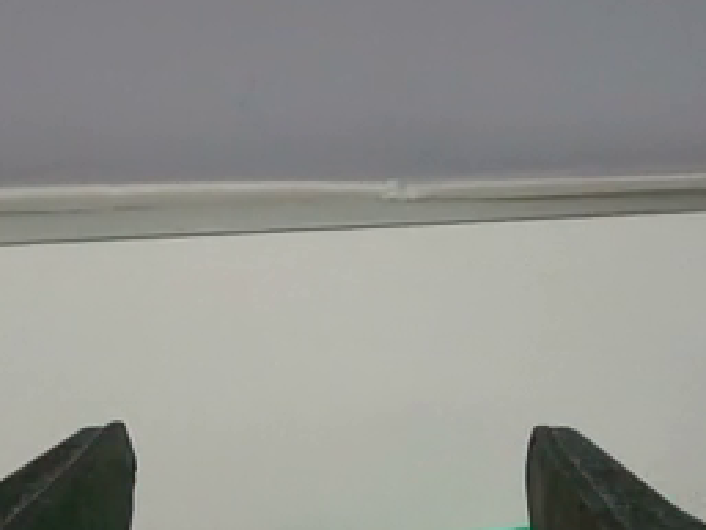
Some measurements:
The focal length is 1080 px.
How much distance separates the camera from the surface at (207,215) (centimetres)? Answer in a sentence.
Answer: Looking through the camera, the surface at (207,215) is about 62.4cm away.
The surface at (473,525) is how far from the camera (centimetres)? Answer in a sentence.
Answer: The distance from the camera to the surface at (473,525) comes out to 51.4cm.
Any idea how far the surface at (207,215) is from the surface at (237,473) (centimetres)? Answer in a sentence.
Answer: The Euclidean distance from the surface at (207,215) to the surface at (237,473) measures 17.9cm.
